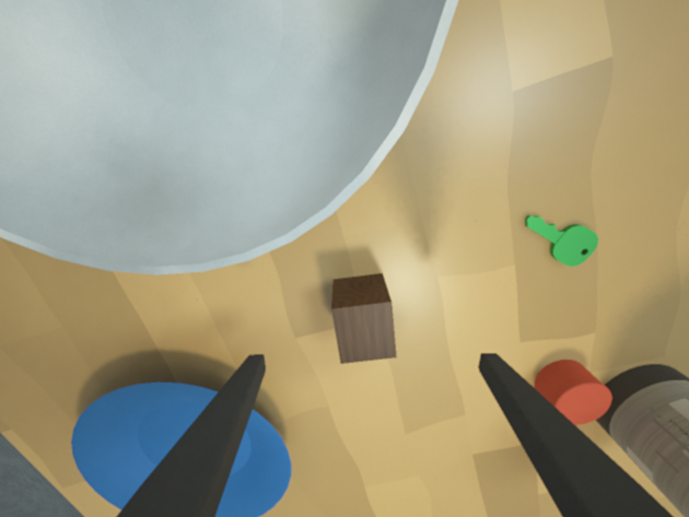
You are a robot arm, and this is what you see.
Prompt: What is the depth value of the key at pixel (565, 241)? Report lengths in m. Reply in plain English.
Response: Around 0.17 m.

Prompt: How far does the cylinder at pixel (573, 390) lie from the point of view of this shot? Report lengths in m. Reply in plain English.
Response: Depth: 0.18 m.

Prompt: Quick one: depth of the block at pixel (363, 318)? Report lengths in m. Reply in plain English.
Response: Close to 0.15 m.

Prompt: In this picture, how far from the camera is the plate at pixel (151, 429)? Report lengths in m. Reply in plain English.
Response: 0.21 m.

Prompt: How far away does the surface at (33, 257) sit from the point where this was shot? Report lengths in m. Reply in plain English.
Response: About 0.17 m from the camera.

